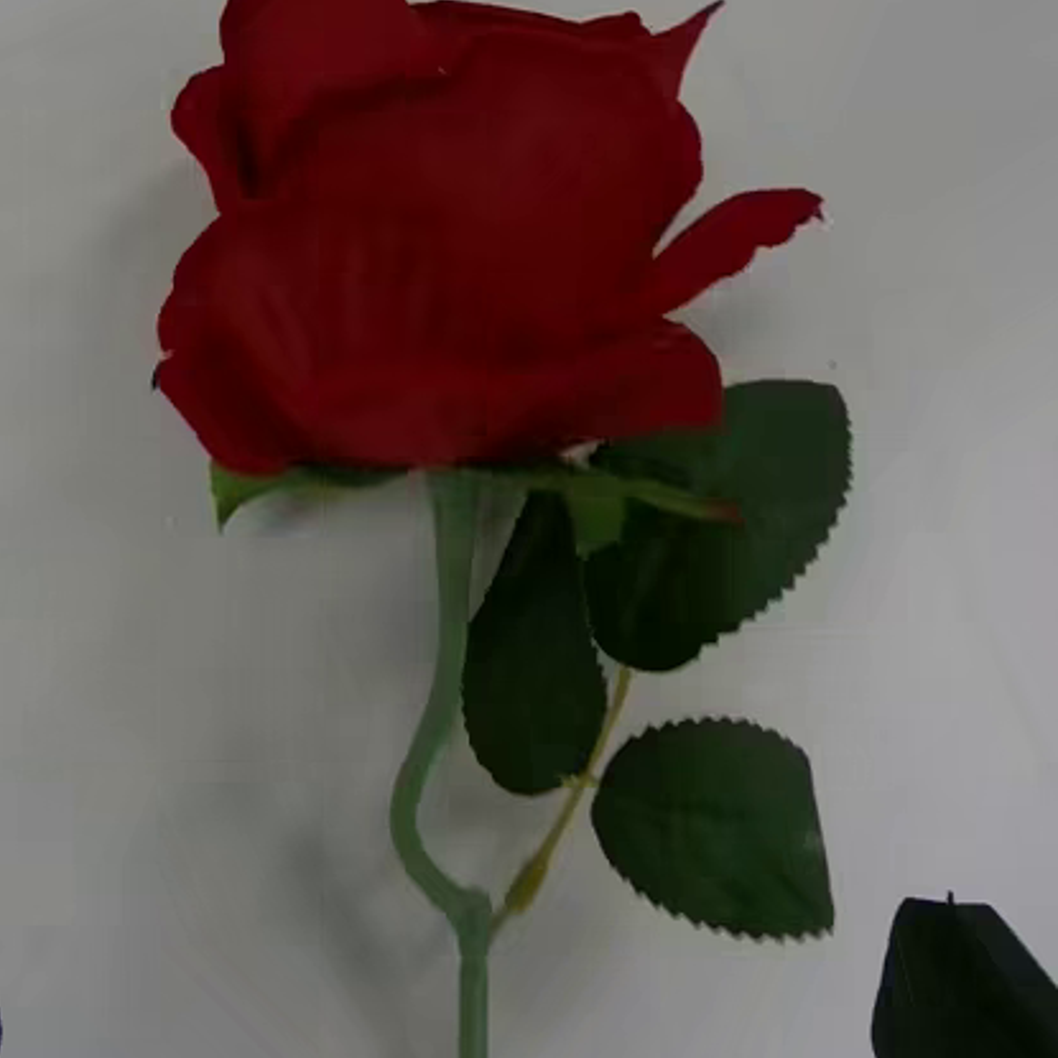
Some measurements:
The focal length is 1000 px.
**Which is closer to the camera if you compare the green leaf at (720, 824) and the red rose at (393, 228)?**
In this photo, of the green leaf at (720, 824) and the red rose at (393, 228), the one closer to the camera is the red rose.

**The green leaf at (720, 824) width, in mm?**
Edge to edge, the green leaf at (720, 824) spans 35 mm.

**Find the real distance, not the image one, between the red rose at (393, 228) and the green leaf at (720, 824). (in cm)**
The red rose at (393, 228) and the green leaf at (720, 824) are 10.9 cm apart.

